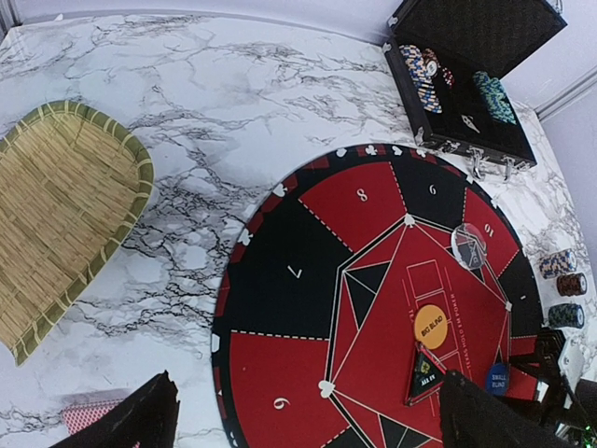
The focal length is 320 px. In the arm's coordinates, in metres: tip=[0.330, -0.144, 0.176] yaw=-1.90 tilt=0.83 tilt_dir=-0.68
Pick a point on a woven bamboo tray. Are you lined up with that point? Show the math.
Woven bamboo tray: pixel (77, 173)
Where the gripper would land if it went straight down: (236, 359)
Error right in the picture ≈ -0.160 m
Error up in the picture ≈ 0.148 m
Picture right, in the arm's axes = (cos(yaw), sin(yaw)) = (cos(-1.90), sin(-1.90)) = (-0.323, -0.946)
Picture up, in the arm's axes = (-sin(yaw), cos(yaw)) = (0.946, -0.323)
Move = error right × picture right + error up × picture up = -0.160 × (-0.323, -0.946) + 0.148 × (0.946, -0.323) = (0.192, 0.104) m
Goal = tip + move = (0.330, -0.144) + (0.192, 0.104) = (0.522, -0.040) m
Length of the move = √(0.192² + 0.104²) = 0.218 m
Lined up (within 0.02 m)? 0.218 ≥ 0.02, so no
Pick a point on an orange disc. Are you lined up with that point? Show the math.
Orange disc: pixel (430, 319)
Where the gripper would land if it went straight down: (236, 359)
Error right in the picture ≈ 0.206 m
Error up in the picture ≈ 0.031 m
Picture right, in the arm's axes = (cos(yaw), sin(yaw)) = (cos(-1.90), sin(-1.90)) = (-0.323, -0.946)
Picture up, in the arm's axes = (-sin(yaw), cos(yaw)) = (0.946, -0.323)
Move = error right × picture right + error up × picture up = 0.206 × (-0.323, -0.946) + 0.031 × (0.946, -0.323) = (-0.037, -0.205) m
Goal = tip + move = (0.330, -0.144) + (-0.037, -0.205) = (0.293, -0.349) m
Length of the move = √((-0.037)² + (-0.205)²) = 0.208 m
Lined up (within 0.02 m)? 0.208 ≥ 0.02, so no
